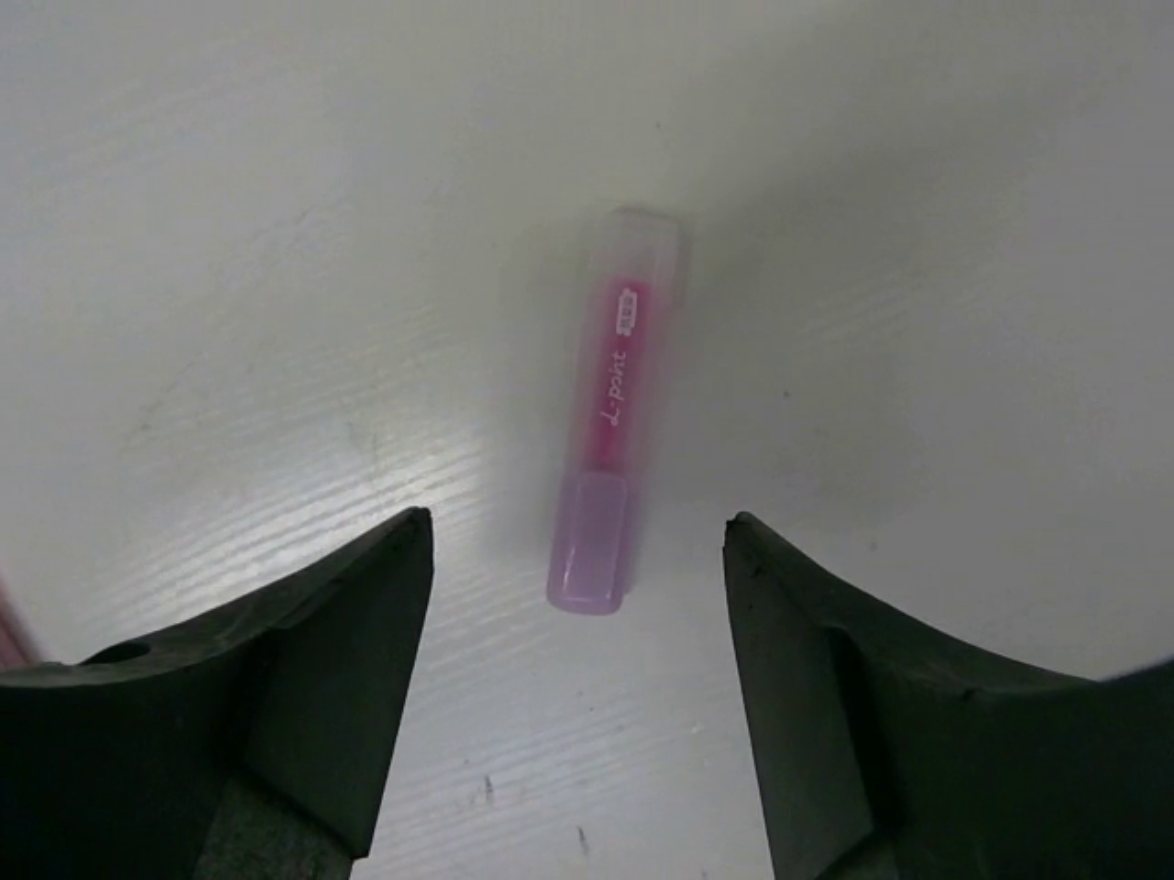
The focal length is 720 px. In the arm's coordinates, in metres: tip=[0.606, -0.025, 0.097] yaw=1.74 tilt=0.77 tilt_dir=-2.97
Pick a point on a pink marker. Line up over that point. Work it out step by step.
Pink marker: pixel (637, 261)
Going straight down, the gripper lands at: (585, 477)
Error right in the picture ≈ 0.015 m
Error up in the picture ≈ 0.063 m
Picture right, in the arm's axes = (cos(yaw), sin(yaw)) = (cos(1.74), sin(1.74)) = (-0.168, 0.986)
Picture up, in the arm's axes = (-sin(yaw), cos(yaw)) = (-0.986, -0.168)
Move = error right · picture right + error up · picture up = 0.015 · (-0.168, 0.986) + 0.063 · (-0.986, -0.168) = (-0.065, 0.004) m
Goal = tip + move = (0.606, -0.025) + (-0.065, 0.004) = (0.541, -0.021) m
Distance to move = √((-0.065)² + 0.004²) = 0.065 m
Already lined up (within 0.02 m)? 0.065 ≥ 0.02, so no
